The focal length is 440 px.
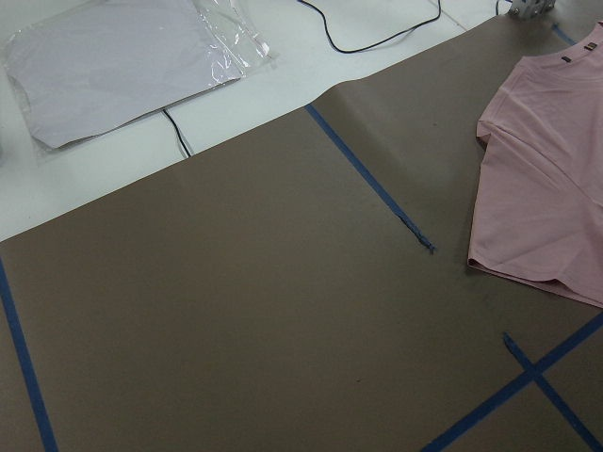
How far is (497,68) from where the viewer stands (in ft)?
2.00

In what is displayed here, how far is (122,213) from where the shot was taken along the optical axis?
49.5 centimetres

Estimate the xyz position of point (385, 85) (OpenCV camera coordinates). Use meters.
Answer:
(0.113, -0.194, 0.592)

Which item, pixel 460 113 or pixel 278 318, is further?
pixel 460 113

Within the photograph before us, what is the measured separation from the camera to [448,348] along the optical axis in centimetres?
42.0

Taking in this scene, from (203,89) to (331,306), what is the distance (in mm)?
466

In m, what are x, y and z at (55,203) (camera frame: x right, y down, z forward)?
(-0.351, -0.035, 0.623)

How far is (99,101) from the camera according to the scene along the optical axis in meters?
0.72

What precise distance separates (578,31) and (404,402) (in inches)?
23.91

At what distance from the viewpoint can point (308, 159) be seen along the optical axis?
1.741 feet

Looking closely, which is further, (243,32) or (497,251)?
(243,32)

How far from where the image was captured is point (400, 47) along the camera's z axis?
0.79m

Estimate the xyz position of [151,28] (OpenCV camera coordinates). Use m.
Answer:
(-0.274, -0.363, 0.795)

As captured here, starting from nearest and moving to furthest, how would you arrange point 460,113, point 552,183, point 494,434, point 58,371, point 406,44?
1. point 494,434
2. point 58,371
3. point 552,183
4. point 460,113
5. point 406,44

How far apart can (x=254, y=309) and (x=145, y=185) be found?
203 millimetres

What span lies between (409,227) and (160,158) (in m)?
0.39

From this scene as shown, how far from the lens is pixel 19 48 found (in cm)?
77.0

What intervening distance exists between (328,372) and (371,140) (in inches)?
11.25

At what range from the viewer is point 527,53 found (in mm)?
624

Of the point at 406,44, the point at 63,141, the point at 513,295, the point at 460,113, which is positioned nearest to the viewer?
the point at 513,295

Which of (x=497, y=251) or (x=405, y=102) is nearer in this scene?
(x=497, y=251)

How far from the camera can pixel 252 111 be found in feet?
2.33

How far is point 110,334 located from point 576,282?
472 millimetres
